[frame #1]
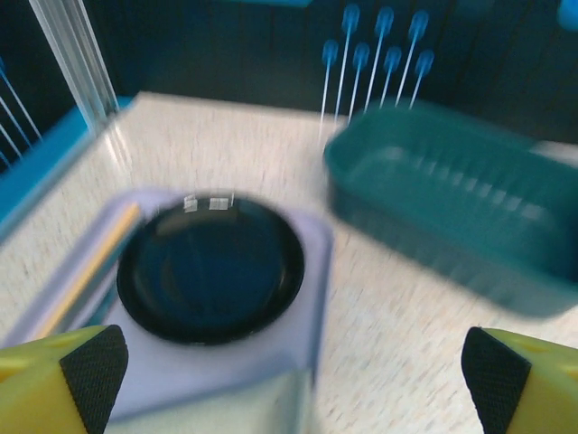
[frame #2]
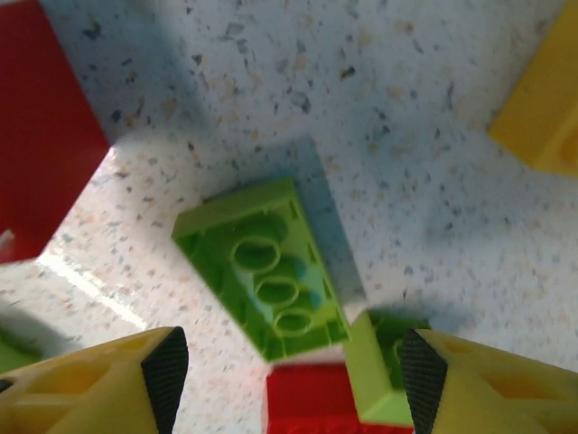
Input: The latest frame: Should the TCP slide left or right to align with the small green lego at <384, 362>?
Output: right
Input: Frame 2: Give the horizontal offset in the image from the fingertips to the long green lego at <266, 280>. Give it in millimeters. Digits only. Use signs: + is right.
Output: -8
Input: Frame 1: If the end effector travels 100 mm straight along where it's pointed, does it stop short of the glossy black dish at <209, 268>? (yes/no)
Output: yes
